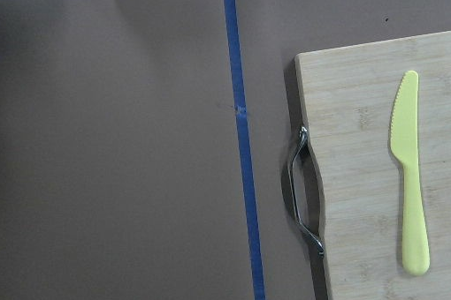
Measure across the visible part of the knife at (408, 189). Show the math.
Actual span: about 17.0 cm
Edges: (402, 80), (414, 274)
Span in the image = sqrt((414 - 402)^2 + (274 - 80)^2) = 194 px
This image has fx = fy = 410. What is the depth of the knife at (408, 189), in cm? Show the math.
Depth = focal length * actual span / span in the image = 410 * 17.0 / 194 = 35.9 cm
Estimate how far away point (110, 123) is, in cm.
36.6
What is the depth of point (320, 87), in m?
0.35
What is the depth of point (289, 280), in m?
0.37
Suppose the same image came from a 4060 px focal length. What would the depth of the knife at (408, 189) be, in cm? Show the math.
Depth = focal length * actual span / span in the image = 4060 * 17.0 / 194 = 355.8 cm
